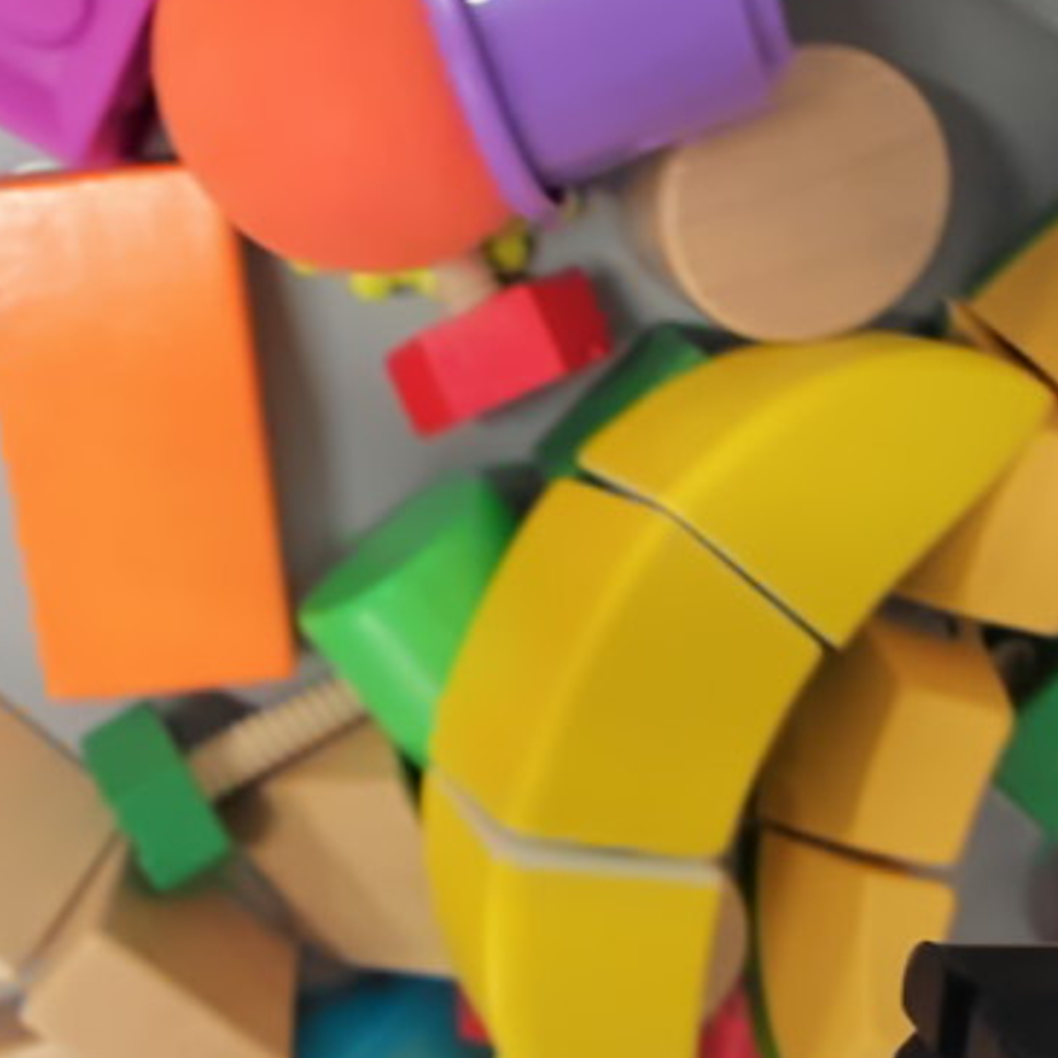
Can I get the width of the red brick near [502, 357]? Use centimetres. about 1.6 cm
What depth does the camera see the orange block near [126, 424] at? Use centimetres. about 25.4 cm
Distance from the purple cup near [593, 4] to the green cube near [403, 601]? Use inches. about 3.8 in
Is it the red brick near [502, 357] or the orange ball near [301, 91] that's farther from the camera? the red brick
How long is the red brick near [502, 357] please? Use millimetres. about 35 mm
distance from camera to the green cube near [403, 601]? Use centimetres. about 24.2 cm
